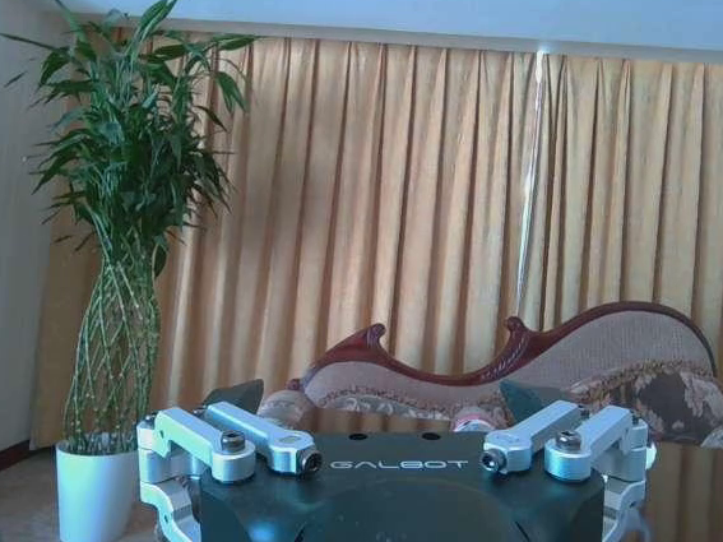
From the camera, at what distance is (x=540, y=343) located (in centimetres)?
206.9

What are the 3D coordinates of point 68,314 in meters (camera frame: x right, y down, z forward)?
(-1.557, 0.231, 2.633)

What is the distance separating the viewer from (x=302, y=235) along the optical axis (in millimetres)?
2662

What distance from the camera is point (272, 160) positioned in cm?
267.7

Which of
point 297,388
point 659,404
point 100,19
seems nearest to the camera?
point 659,404

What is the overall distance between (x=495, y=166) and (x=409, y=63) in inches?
28.21

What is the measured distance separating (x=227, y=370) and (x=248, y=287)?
1.470ft

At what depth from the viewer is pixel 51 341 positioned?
262.6 centimetres

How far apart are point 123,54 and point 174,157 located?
16.42 inches

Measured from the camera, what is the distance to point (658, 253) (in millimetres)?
2607

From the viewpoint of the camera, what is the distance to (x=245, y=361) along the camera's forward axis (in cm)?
265.3

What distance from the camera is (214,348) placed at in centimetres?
262.3

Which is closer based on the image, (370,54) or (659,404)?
(659,404)

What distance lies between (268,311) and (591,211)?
1781 millimetres

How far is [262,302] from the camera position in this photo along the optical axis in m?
2.664

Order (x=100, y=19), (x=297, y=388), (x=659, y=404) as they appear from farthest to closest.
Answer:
(x=100, y=19)
(x=297, y=388)
(x=659, y=404)

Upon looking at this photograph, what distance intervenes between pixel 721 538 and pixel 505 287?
82.97 inches

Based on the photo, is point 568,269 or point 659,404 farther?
point 568,269

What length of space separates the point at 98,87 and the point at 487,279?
1922 millimetres

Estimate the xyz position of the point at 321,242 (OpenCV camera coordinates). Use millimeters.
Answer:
(-210, -148, 2659)

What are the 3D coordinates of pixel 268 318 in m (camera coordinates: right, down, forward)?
(-0.495, 0.251, 2.662)

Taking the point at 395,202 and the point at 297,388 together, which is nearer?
the point at 297,388

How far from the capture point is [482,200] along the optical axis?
2615mm
